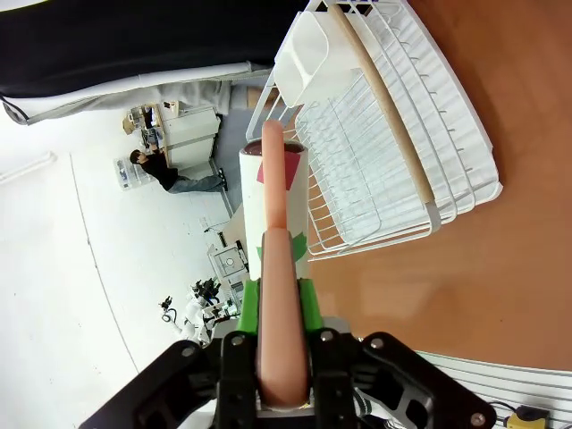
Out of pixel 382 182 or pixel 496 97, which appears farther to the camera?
pixel 382 182

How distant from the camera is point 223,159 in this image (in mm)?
5271

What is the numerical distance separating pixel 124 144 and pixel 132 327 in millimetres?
2949

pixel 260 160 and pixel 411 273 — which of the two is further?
pixel 411 273

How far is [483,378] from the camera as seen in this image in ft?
1.404

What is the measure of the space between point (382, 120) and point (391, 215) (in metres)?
0.170

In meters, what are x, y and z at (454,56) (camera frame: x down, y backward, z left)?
(-0.205, -0.330, -0.210)

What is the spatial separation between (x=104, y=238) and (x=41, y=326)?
172.6cm

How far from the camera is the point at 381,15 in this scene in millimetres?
336

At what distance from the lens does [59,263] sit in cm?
393.7

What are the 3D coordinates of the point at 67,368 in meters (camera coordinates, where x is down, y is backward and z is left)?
(2.202, -3.648, 3.256)

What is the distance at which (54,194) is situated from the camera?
13.263ft

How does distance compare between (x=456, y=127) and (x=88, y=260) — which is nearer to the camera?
(x=456, y=127)

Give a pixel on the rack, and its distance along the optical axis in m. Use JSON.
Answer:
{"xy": [393, 170], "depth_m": 0.514}

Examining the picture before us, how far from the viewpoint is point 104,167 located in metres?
4.550

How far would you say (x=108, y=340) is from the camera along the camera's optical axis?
4089mm

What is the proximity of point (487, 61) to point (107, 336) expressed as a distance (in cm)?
515.1

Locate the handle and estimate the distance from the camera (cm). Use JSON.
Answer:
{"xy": [278, 206], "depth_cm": 15.7}

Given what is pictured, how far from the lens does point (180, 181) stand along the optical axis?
17.316 ft
